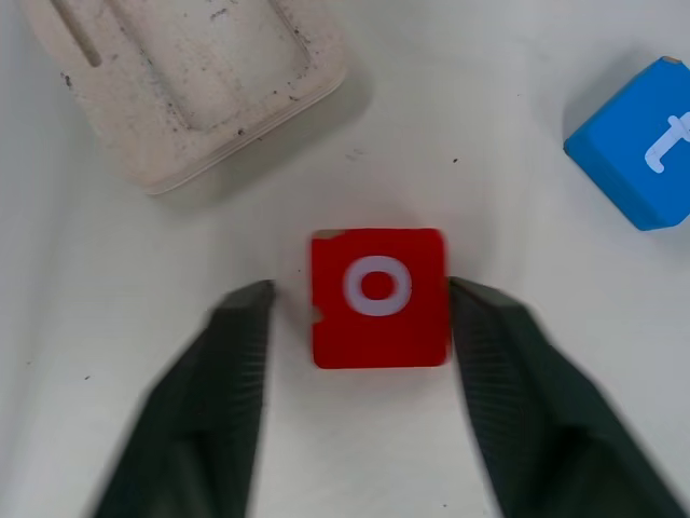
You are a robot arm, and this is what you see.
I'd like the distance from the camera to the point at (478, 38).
0.118 meters.
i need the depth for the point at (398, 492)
0.103 meters.
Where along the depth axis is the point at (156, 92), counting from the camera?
0.105 meters.
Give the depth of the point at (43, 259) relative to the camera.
0.110 meters.
